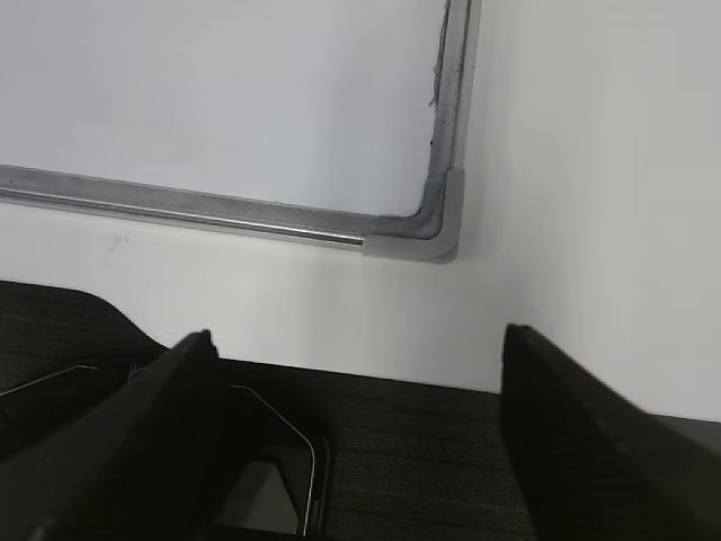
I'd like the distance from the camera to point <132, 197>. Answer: ~28.0 cm
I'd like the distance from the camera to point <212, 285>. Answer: ~27.9 cm
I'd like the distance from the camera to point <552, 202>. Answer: ~28.6 cm
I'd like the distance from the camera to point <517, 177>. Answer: ~28.8 cm
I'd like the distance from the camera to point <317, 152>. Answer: ~28.1 cm
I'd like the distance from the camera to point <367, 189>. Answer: ~27.6 cm
